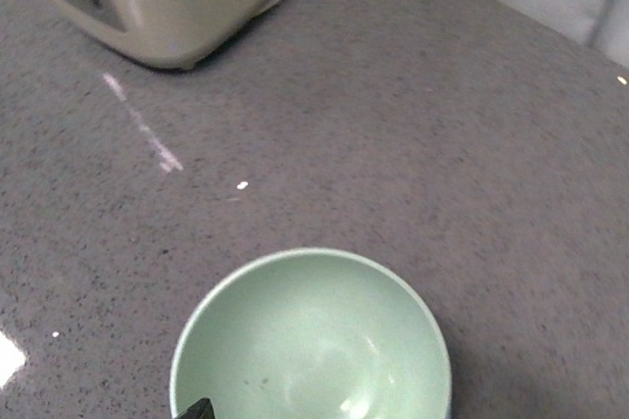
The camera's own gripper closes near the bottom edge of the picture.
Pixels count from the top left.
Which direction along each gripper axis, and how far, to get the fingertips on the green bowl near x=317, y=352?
Left: 49 mm / down: 125 mm / forward: 187 mm
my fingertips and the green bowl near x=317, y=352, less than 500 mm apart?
Yep
